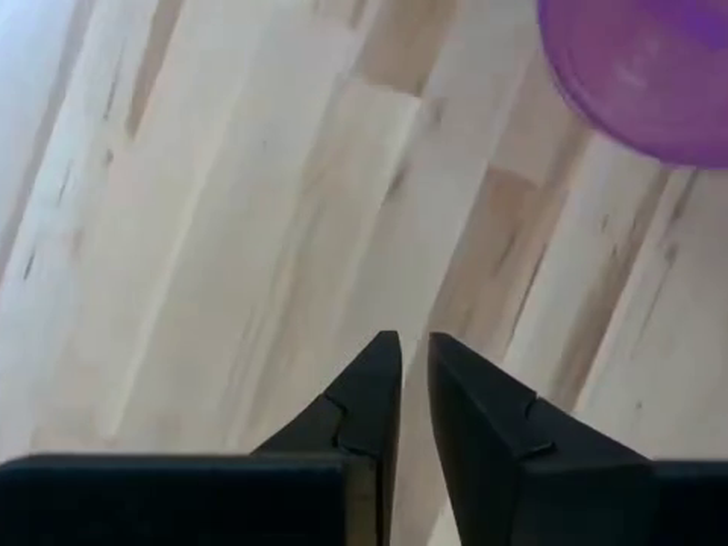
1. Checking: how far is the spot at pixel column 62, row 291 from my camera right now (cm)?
27.3 cm
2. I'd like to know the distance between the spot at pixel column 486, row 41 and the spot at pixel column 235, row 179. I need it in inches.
5.9 in
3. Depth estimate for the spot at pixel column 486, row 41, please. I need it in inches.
10.0 in
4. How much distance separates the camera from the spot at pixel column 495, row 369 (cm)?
8.4 cm
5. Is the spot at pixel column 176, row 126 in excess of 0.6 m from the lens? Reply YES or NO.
NO
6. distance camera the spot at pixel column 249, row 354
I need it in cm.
26.7 cm
